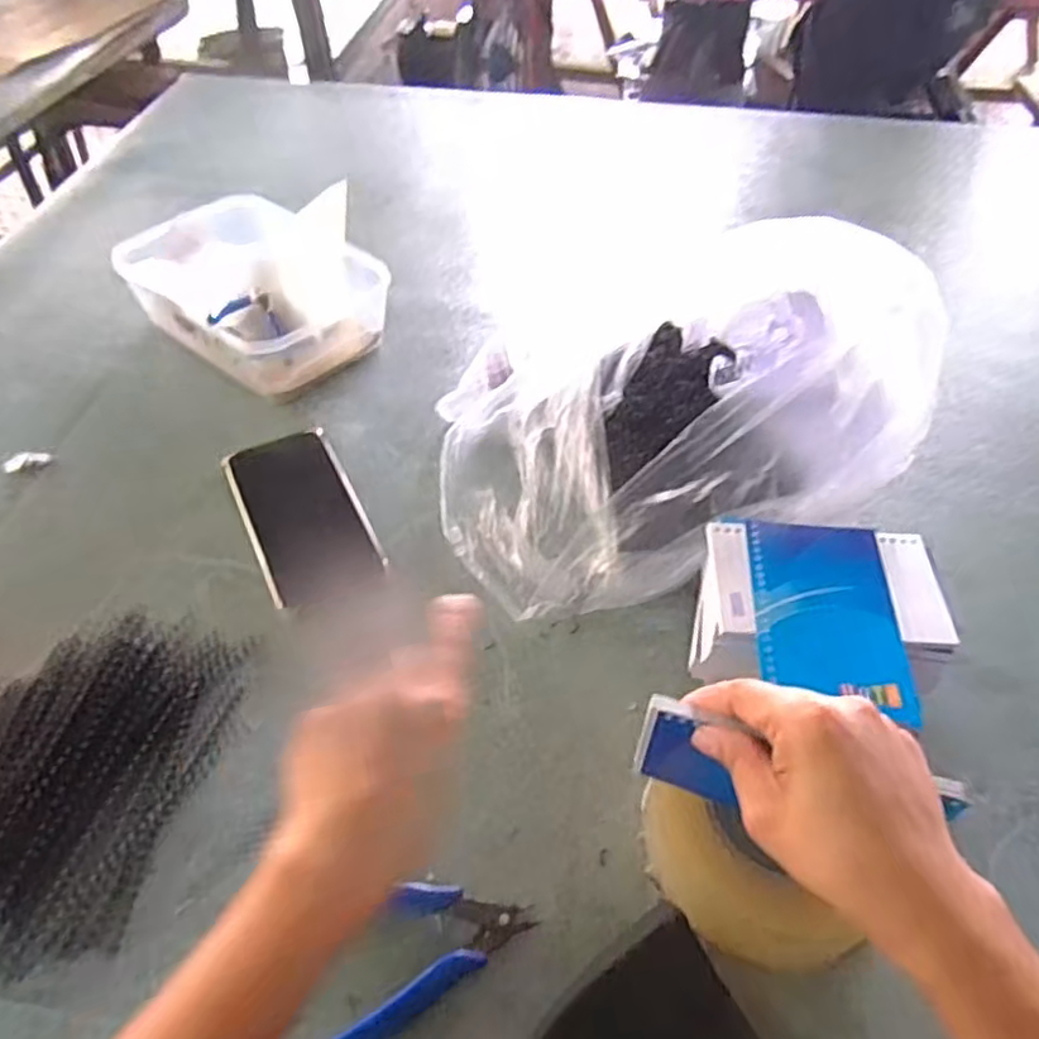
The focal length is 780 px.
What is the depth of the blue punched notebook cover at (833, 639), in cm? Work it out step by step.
Edge pixels: (746, 522), (919, 731)
True size across the view ≈ 15.3 cm
Apparent size = √((919 - 746)² + (731 - 522)²) = 271 px
Distance = focal length × true size / apparent size = 780 × 15.3 / 271 = 44.0 cm
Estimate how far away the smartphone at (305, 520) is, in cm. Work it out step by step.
Edge pixels: (268, 441), (333, 601)
True size across the view ≈ 12.8 cm
Apparent size = √((333 - 268)² + (601 - 441)²) = 173 px
Distance = focal length × true size / apparent size = 780 × 12.8 / 173 = 57.7 cm
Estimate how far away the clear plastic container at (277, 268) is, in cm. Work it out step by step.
Edge pixels: (129, 290), (347, 184)
True size across the view ≈ 22.3 cm
Apparent size = √((347 - 129)² + (290 - 184)²) = 242 px
Distance = focal length × true size / apparent size = 780 × 22.3 / 242 = 71.9 cm
